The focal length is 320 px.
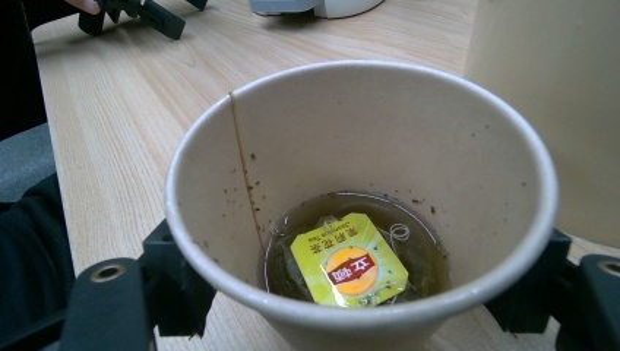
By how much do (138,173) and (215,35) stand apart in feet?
0.660

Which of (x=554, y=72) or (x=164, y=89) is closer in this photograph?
(x=554, y=72)

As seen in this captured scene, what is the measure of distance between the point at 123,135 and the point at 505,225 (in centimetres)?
24.2

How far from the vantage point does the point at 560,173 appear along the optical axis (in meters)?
0.117

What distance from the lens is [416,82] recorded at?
93mm

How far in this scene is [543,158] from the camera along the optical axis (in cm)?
6.6

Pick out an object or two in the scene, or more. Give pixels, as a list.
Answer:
- tea bag [348, 262]

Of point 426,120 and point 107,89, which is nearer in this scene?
point 426,120

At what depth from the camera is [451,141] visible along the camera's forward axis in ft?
0.303

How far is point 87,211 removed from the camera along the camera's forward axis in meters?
0.180

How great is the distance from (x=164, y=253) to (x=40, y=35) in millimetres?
517

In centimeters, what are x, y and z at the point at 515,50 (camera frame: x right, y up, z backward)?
(7.4, 4.5, -11.3)

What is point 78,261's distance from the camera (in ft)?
0.515

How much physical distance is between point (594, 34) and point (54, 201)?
37.8 cm

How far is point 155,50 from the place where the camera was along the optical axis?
33.0 cm

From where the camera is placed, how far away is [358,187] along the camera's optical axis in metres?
0.135

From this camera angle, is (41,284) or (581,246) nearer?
(581,246)

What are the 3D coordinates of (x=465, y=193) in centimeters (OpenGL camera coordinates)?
(4.5, -0.5, -9.1)
